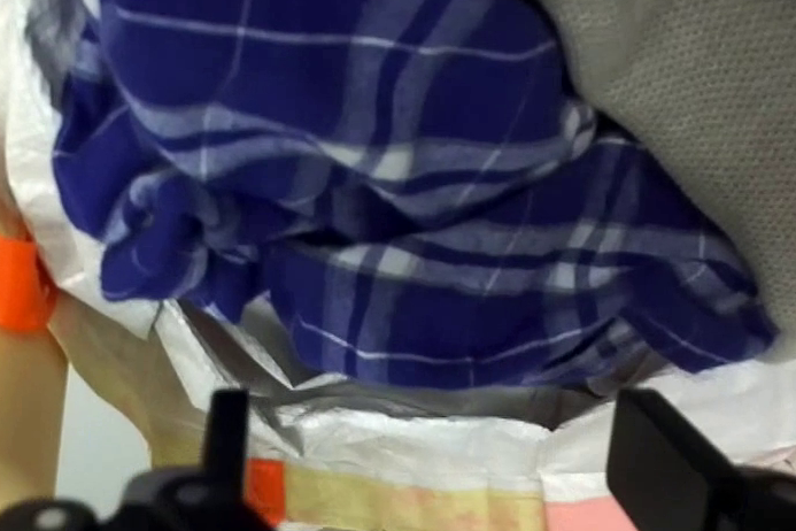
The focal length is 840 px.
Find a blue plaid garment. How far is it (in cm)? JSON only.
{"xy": [270, 68], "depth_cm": 17.6}
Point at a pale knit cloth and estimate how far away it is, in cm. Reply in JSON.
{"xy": [786, 43], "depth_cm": 20.0}
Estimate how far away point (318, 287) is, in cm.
23.5
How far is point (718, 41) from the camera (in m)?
0.20
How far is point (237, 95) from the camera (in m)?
0.18
